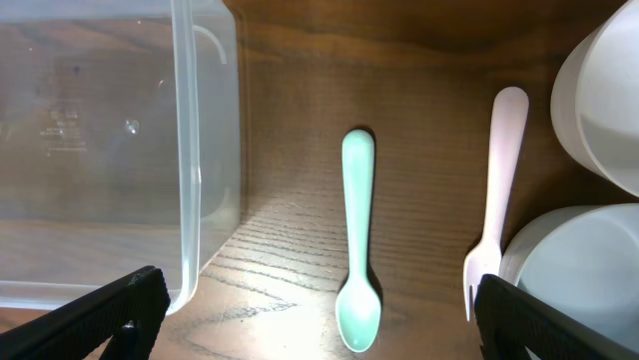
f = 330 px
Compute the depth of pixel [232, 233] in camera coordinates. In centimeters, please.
Approx. 25.2 cm

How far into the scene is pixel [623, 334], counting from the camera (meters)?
Approx. 0.226 m

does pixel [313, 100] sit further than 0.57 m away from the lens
No

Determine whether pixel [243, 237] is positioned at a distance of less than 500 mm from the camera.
Yes

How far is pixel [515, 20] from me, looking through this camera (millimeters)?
Approx. 208 mm

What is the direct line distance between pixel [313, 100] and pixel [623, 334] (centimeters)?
Approx. 27.3 cm

